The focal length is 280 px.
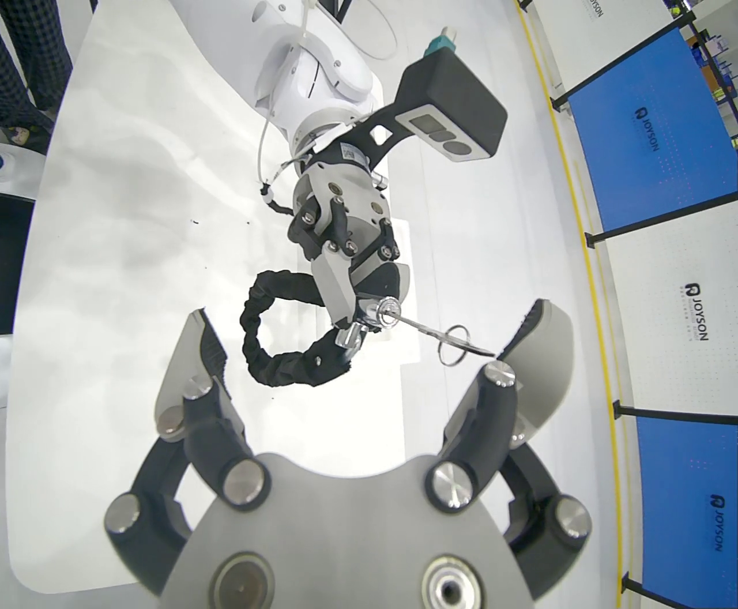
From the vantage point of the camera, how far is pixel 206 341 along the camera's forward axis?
0.10 meters

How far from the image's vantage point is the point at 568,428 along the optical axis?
5.874ft

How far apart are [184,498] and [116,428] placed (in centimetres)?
13.7

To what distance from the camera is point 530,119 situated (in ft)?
7.17

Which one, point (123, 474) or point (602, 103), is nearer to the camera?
point (123, 474)

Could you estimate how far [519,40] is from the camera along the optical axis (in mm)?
2386

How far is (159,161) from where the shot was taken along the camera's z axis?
42.8 centimetres

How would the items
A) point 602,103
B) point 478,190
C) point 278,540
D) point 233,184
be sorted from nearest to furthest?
point 278,540 → point 233,184 → point 478,190 → point 602,103

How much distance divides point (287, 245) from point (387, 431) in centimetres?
40.7

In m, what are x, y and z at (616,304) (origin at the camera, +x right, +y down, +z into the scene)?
(2.150, 0.100, 2.175)

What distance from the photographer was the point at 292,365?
0.21 metres

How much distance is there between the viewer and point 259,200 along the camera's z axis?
1.621 feet

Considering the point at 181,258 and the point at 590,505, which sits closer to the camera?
the point at 181,258

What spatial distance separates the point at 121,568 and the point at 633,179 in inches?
123.01

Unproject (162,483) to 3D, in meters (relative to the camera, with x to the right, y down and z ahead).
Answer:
(-0.052, 0.050, 0.068)

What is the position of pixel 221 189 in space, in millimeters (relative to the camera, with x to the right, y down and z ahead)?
(-239, -177, 467)

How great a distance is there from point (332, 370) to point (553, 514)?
14.4 centimetres

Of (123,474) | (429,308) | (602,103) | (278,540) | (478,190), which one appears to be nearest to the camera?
(278,540)

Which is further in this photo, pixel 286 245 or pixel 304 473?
pixel 286 245

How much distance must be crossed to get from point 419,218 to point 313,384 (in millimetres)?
1405

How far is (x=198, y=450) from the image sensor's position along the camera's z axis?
0.06 metres

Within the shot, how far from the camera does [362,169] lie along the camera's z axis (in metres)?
0.23

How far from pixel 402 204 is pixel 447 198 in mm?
342
